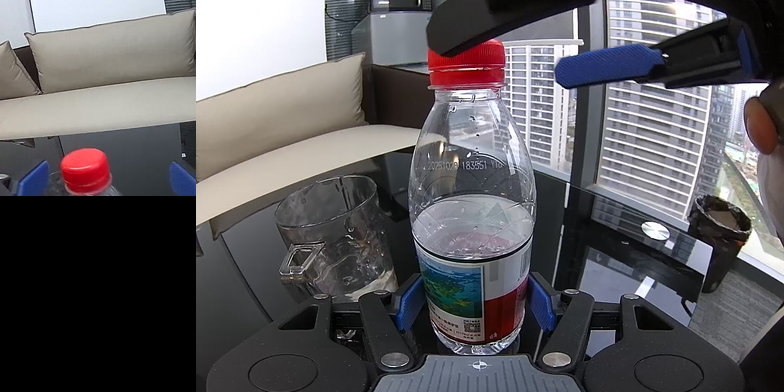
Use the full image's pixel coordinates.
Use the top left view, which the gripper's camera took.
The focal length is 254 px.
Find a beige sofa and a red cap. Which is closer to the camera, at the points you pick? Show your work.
Beige sofa: pixel (77, 100), depth ≈ 123.9 cm
Red cap: pixel (84, 168), depth ≈ 16.8 cm
Compare the depths: 16.8 < 123.9
Closer to the camera: red cap
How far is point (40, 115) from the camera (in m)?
1.110
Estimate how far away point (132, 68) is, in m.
1.417
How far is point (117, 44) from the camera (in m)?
1.383
